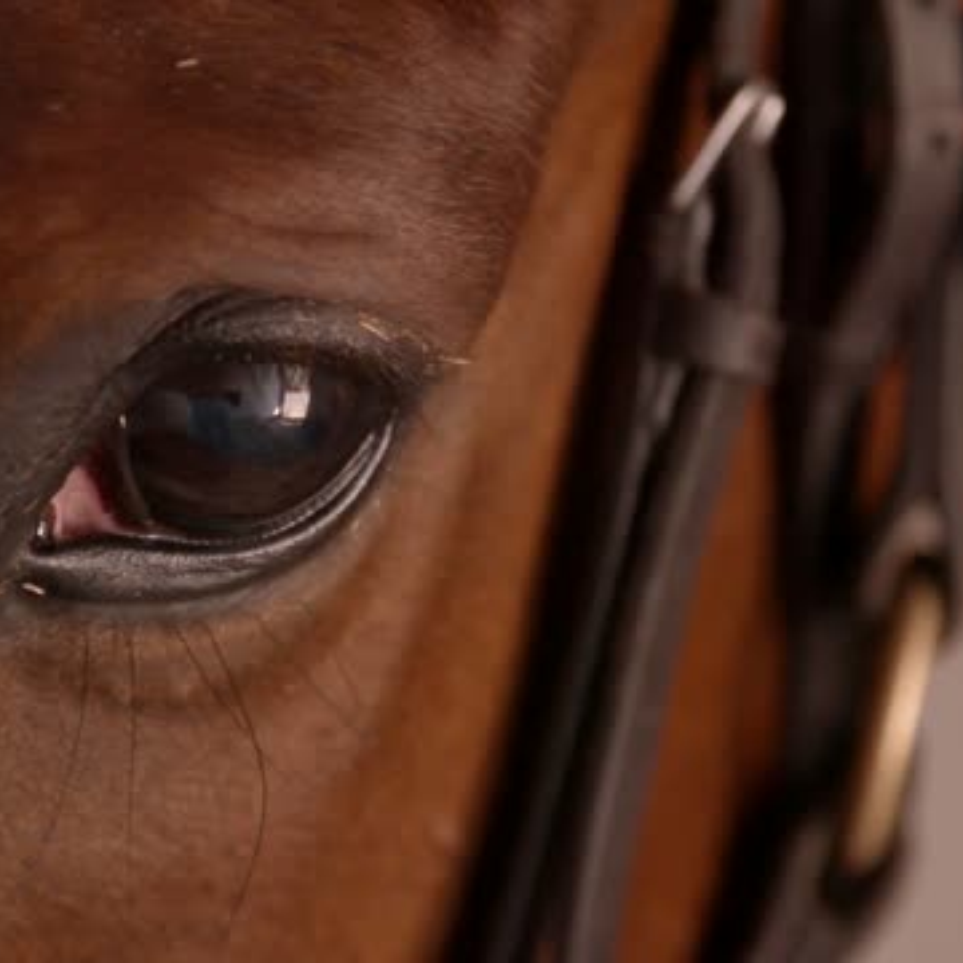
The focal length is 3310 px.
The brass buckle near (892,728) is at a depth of 18 inches.
